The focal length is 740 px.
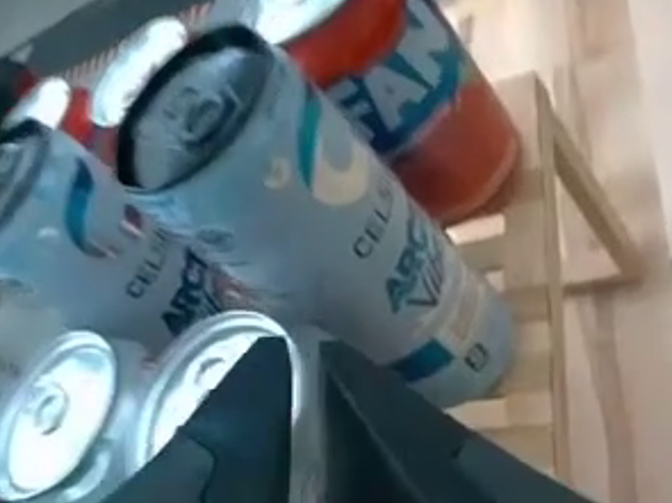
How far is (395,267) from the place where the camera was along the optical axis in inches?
8.47

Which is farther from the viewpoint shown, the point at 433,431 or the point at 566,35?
the point at 566,35

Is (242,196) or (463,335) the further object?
(463,335)

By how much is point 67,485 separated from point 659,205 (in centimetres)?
39.0

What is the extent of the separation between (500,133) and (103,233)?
0.157 metres

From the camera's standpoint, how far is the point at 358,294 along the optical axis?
0.696 ft

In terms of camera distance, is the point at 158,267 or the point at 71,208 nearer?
the point at 71,208

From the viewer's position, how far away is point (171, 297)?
261 millimetres

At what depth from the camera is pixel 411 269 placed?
220mm

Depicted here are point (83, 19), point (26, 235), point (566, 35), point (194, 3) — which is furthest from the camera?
point (83, 19)

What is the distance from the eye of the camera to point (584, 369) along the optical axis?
440mm

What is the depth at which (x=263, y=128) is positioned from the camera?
172mm

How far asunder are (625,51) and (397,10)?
1.152 feet

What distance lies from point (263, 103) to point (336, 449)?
103 millimetres

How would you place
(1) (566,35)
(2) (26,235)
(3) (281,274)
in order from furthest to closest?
(1) (566,35), (2) (26,235), (3) (281,274)

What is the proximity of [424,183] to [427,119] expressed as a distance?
0.029m

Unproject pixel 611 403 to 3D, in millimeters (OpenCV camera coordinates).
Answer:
(146, 82, 422)

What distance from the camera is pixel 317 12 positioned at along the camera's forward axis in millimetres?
236

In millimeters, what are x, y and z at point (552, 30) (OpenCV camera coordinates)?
(161, -168, 584)

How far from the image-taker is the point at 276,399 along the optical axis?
0.272 feet

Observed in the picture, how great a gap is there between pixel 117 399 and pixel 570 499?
0.530 feet

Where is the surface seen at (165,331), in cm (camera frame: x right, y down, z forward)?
(-6.2, 2.9, 26.2)

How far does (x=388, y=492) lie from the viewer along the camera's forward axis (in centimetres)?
7.1
